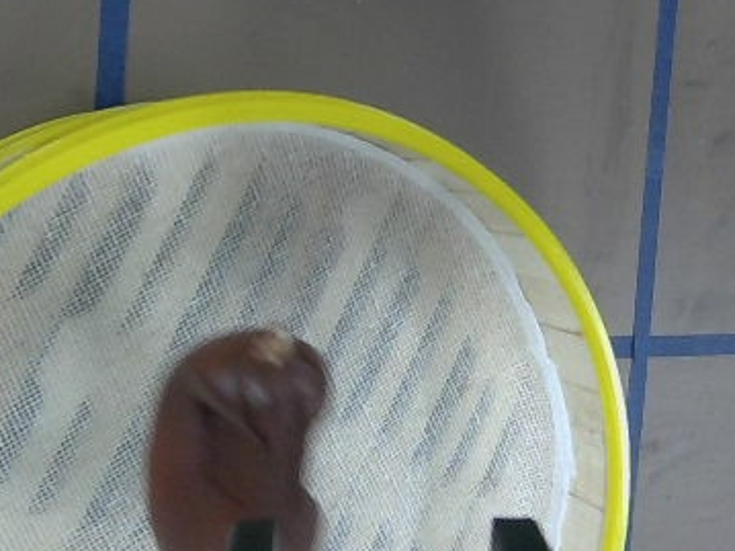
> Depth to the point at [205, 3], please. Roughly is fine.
Approximately 0.32 m.
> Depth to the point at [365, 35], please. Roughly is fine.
Approximately 0.35 m.
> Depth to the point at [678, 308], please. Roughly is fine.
Approximately 0.44 m.
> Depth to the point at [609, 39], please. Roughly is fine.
Approximately 0.40 m.
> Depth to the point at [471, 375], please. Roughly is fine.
Approximately 0.29 m.
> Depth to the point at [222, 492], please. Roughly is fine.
Approximately 0.22 m.
